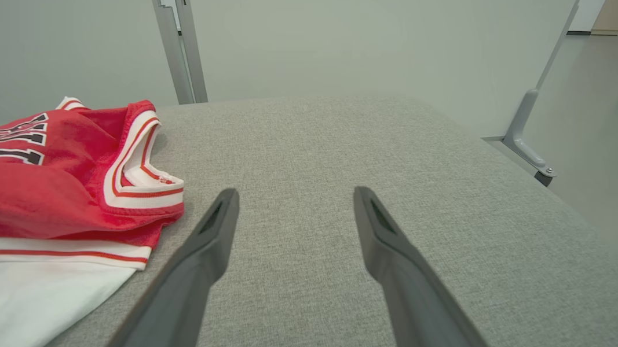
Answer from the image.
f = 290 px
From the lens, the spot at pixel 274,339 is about 16.7 centimetres away.
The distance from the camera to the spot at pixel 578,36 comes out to 302.5 centimetres.
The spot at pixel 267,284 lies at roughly 19.1 centimetres from the camera.
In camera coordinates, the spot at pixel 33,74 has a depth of 57.9 centimetres.
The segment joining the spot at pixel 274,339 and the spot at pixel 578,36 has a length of 429.8 centimetres.
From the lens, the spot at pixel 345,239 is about 22.5 centimetres away.
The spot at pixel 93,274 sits 17.3 centimetres from the camera.
